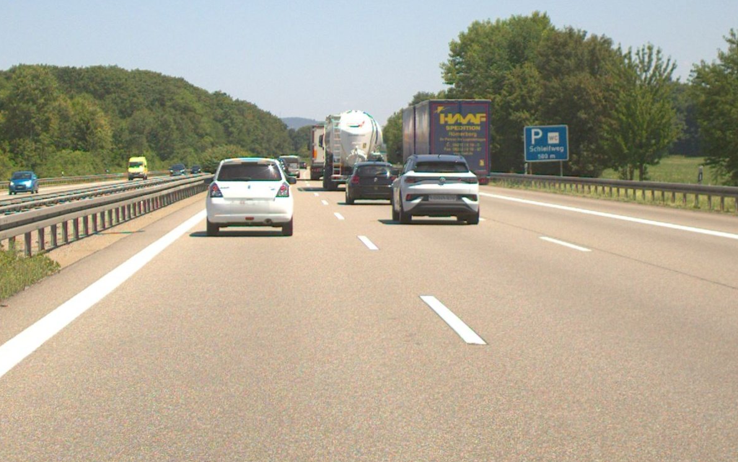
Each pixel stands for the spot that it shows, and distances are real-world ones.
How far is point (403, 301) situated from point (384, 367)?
22.3ft

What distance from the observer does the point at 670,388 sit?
14359mm

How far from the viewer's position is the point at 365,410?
12848 millimetres

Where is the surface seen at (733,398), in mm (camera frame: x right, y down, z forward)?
(2320, 1058, 13647)

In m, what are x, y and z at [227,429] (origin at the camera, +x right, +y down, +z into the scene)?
(-0.80, 1.11, 11.94)

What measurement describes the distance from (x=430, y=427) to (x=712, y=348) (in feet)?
18.7

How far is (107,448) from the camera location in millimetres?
11222

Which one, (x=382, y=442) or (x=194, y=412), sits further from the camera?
(x=194, y=412)

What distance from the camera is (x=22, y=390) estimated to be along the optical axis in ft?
45.6

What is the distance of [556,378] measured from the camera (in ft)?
48.7

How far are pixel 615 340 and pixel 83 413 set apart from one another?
6.60m

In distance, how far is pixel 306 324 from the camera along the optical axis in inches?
764

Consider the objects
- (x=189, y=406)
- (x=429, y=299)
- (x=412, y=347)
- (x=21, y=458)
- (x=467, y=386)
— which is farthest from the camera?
(x=429, y=299)

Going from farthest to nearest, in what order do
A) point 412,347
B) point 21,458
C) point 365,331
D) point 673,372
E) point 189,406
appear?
point 365,331 → point 412,347 → point 673,372 → point 189,406 → point 21,458

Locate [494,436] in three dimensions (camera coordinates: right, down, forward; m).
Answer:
(0.69, 1.12, 11.73)

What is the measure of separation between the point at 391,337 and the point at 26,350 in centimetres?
323

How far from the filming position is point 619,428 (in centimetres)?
1215

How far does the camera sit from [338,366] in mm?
15518

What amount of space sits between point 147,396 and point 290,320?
20.8 feet

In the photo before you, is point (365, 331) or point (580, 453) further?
point (365, 331)

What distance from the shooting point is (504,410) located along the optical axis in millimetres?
12901

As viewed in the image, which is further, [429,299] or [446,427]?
[429,299]

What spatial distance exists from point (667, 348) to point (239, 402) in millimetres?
5215
